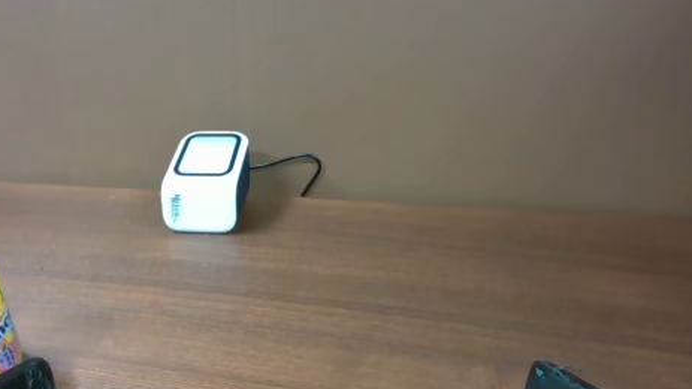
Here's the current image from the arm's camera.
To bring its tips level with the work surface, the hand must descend 7.6 in.
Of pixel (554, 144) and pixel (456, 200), pixel (554, 144) is higher.
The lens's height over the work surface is 10.4 in.
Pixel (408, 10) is 9.2 in above the work surface.
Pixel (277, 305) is 0.0 in above the work surface.
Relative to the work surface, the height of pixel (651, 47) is 7.5 in.
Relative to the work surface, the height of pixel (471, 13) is 9.0 in.
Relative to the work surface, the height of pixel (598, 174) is 1.7 in.
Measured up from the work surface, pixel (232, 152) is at 3.2 in.
